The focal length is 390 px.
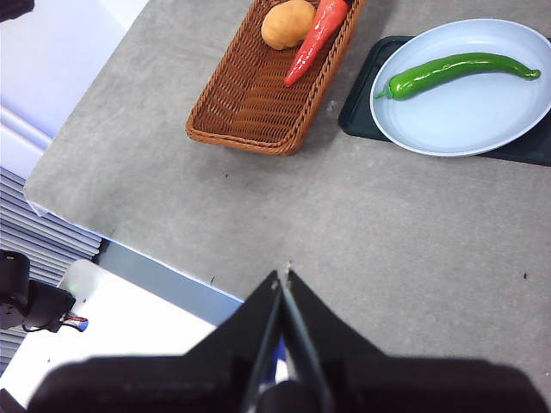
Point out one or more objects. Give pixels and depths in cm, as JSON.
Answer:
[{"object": "plate", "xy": [482, 120], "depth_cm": 43.3}]

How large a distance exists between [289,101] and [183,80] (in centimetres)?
25.3

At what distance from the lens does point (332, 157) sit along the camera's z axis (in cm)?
50.2

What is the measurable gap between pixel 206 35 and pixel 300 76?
290 mm

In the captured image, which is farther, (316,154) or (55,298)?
(55,298)

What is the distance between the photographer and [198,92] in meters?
0.678

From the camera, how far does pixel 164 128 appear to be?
0.675m

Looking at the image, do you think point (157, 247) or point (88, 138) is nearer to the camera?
point (157, 247)

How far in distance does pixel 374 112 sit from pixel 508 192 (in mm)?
171

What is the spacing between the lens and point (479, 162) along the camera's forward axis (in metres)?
0.419

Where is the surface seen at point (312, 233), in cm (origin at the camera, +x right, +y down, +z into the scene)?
(3.6, 3.4, 46.7)

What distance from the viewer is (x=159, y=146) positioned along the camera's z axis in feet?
2.161

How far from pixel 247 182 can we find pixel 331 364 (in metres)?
0.483

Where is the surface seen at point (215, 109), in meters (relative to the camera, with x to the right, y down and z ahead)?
(-0.101, -0.145, 0.589)

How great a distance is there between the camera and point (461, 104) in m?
0.453

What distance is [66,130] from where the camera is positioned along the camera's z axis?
31.84 inches

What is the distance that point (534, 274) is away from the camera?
1.158 ft

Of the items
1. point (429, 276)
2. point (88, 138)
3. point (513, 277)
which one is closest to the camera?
point (513, 277)
